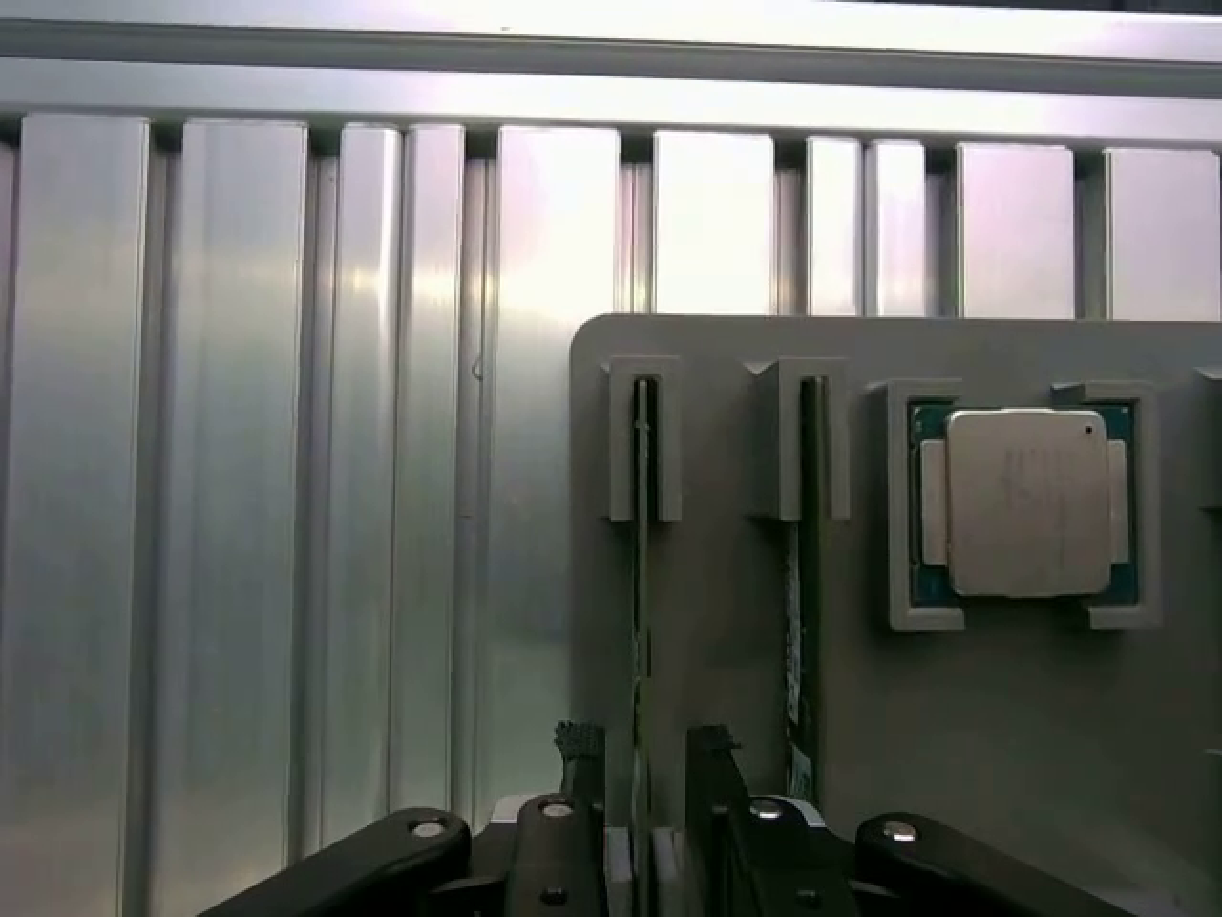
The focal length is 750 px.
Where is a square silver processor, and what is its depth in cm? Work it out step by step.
Pixel: (1028, 482)
Opposite edges: (1029, 409), (1029, 597)
Apparent span = 597 - 409 = 188 px
Real span ≈ 4.3 cm
Distance from the camera = focal length * real span / apparent span = 750 * 4.3 / 188 = 17.2 cm
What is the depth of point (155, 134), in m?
0.188
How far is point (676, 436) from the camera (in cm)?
16.0
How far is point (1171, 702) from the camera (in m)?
0.184
